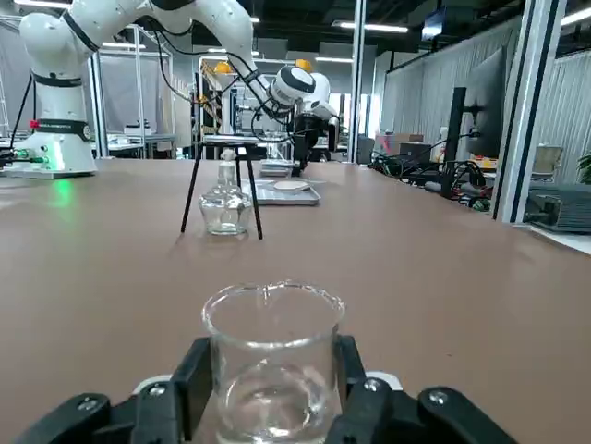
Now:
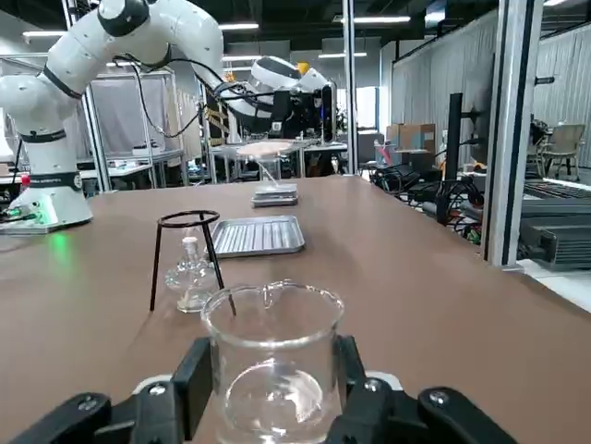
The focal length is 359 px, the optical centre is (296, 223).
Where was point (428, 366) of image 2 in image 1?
[460, 277]
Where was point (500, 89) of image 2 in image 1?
[524, 55]
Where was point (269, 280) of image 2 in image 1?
[292, 220]
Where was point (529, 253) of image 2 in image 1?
[532, 217]
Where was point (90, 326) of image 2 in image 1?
[124, 237]
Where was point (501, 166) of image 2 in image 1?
[518, 128]
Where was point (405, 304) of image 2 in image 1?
[427, 241]
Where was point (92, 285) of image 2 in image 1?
[115, 213]
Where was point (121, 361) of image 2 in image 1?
[165, 259]
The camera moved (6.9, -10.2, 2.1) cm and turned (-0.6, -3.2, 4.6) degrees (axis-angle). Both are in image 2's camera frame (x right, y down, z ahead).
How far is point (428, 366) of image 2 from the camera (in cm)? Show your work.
In image 1: (460, 277)
Lens distortion: small
Corrected for the turn = (460, 277) rotated by (0.6, 3.2, -4.6) degrees = (488, 260)
Parallax in y = 260 − 366 = -106 px
Pixels from centre = 260 − 223 = 37 px
Depth = (focal length × move down − pixels from centre × move ahead) ÷ parallax = (359 × (-10.2) − 37 × 2.1) ÷ (-106) = (-3661.8 − 77.7) ÷ (-106) = -3739.5 ÷ (-106) = 35.3 cm
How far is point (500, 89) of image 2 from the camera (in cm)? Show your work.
In image 1: (524, 55)
Lens distortion: small
Corrected for the turn = (524, 55) rotated by (0.6, 3.2, -4.6) degrees = (539, 25)
Parallax in y = 25 − 89 = -64 px
Pixels from centre = 25 − 223 = -198 px
Depth = (focal length × move down − pixels from centre × move ahead) ÷ parallax = (359 × (-10.2) − (-198) × 2.1) ÷ (-64) = (-3661.8 − (-415.8)) ÷ (-64) = -3246 ÷ (-64) = 50.7 cm
